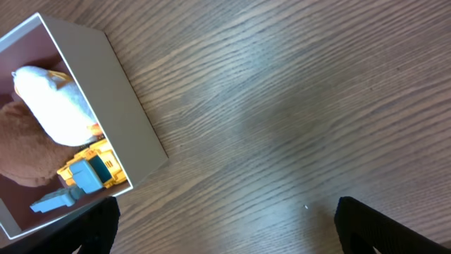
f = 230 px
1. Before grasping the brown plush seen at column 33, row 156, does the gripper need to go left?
yes
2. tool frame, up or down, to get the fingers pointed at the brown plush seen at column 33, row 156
It's down.
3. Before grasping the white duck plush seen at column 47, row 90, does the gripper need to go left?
yes
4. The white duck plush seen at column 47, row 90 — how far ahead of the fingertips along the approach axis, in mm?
177 millimetres along the approach axis.
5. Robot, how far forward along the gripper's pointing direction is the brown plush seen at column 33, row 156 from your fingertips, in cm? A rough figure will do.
About 16 centimetres along the axis.
